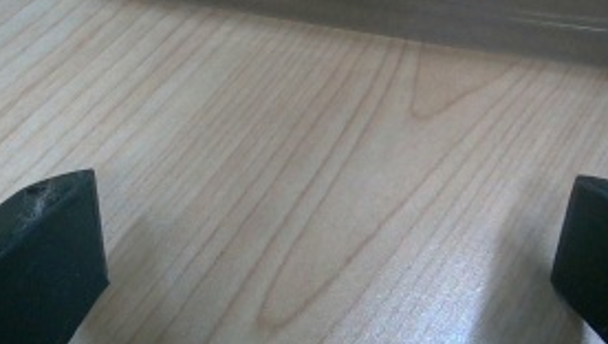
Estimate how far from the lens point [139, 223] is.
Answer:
Looks like 0.100 meters.
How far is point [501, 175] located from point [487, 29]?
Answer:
Straight line: 0.042 meters.
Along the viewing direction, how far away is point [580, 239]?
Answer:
Its depth is about 0.083 meters.
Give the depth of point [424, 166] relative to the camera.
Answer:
About 0.109 meters.
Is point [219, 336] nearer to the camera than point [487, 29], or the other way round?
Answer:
Point [219, 336], I think.
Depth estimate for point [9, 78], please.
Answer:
Somewhere near 0.114 meters.
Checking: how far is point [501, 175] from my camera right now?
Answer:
0.109 meters, roughly.
